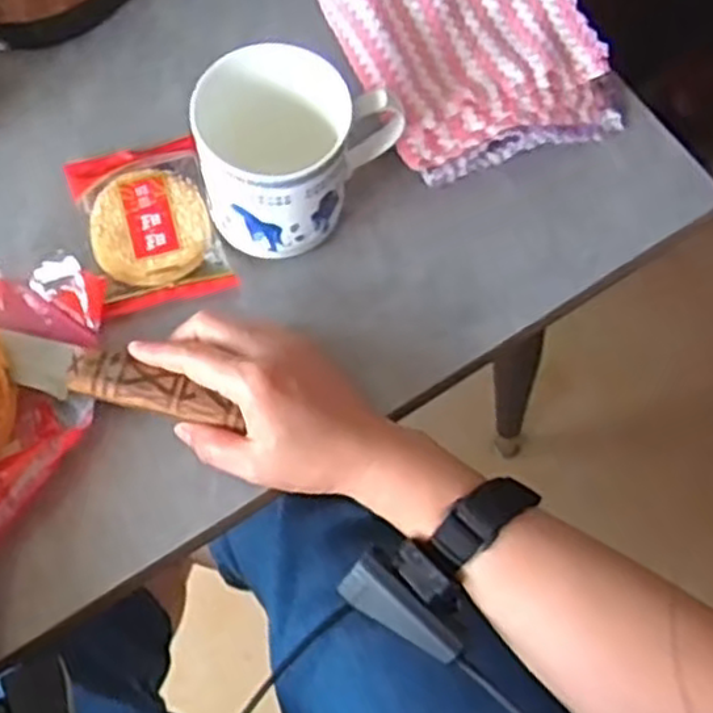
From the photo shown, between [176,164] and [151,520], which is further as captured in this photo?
[176,164]

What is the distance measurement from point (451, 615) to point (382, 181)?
27.5cm

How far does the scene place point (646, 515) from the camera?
1194 mm

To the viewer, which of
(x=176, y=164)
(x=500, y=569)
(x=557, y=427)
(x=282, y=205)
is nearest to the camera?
(x=500, y=569)

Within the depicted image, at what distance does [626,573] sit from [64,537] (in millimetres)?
295

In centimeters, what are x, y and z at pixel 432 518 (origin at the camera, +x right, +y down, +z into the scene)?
(3.9, 8.2, 44.0)

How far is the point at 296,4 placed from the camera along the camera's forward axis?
1.943 ft

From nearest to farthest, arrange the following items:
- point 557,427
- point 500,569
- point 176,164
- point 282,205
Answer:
point 500,569, point 282,205, point 176,164, point 557,427

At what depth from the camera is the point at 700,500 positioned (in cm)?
118.0

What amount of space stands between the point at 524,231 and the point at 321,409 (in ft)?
0.65

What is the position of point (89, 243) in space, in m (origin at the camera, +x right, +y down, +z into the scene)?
(-0.164, -0.070, 0.522)

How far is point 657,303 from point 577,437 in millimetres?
217

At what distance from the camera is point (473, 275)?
0.55 metres

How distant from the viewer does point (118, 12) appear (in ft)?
1.94

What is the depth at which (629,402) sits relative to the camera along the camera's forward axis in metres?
1.22

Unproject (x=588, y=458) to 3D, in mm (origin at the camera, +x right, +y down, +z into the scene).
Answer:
(321, 142, 1214)

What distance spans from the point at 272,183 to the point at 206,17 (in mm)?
205

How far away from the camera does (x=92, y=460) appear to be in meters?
0.48

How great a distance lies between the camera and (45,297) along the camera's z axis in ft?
1.64

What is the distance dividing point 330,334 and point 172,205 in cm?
12.5

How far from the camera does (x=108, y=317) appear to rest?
50.5 cm

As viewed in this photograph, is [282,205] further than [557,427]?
No

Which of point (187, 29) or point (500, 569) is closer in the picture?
point (500, 569)
